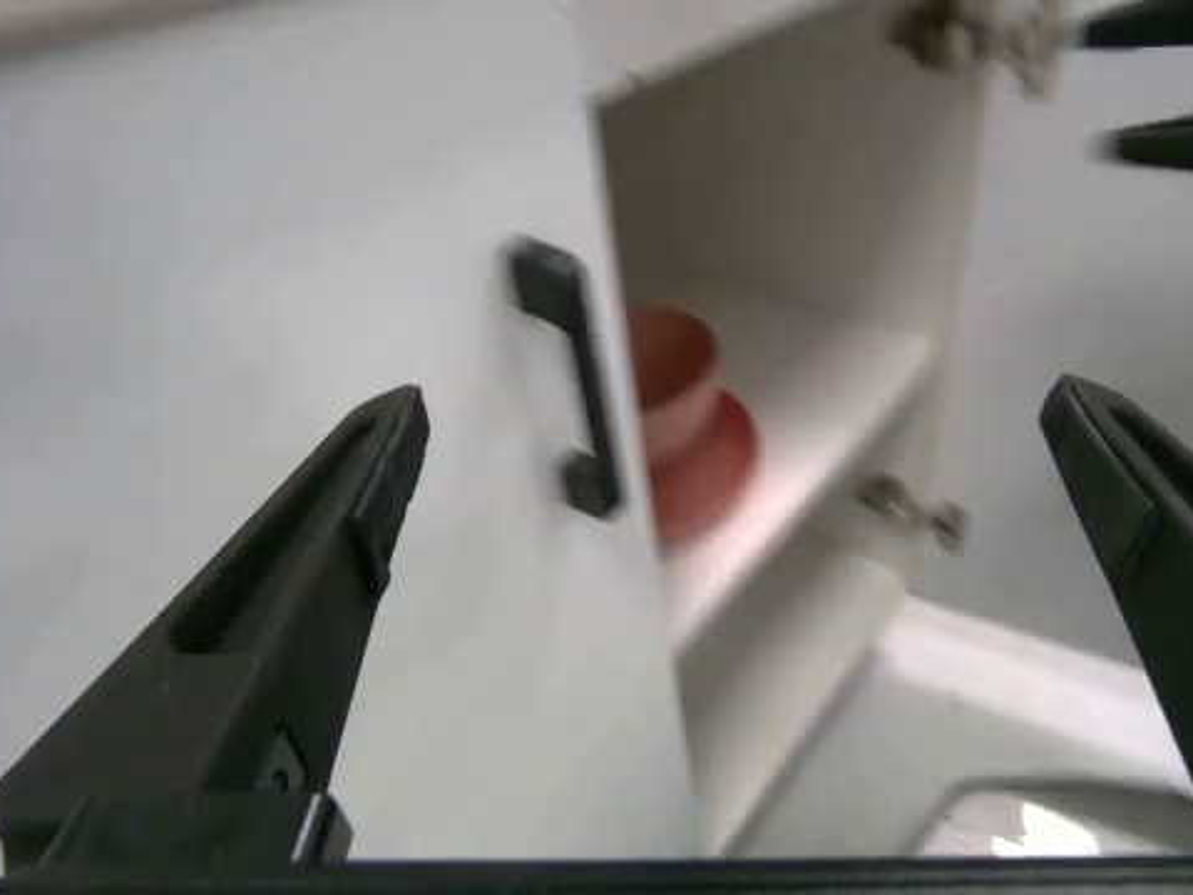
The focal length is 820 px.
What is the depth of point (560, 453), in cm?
28.4
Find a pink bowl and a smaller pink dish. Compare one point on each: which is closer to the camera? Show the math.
Pink bowl: at (672, 344), depth ~ 56.5 cm
Smaller pink dish: at (699, 483), depth ~ 51.1 cm
Compare the depths: 51.1 < 56.5
Closer to the camera: smaller pink dish
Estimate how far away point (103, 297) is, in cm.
15.6
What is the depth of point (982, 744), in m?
0.809
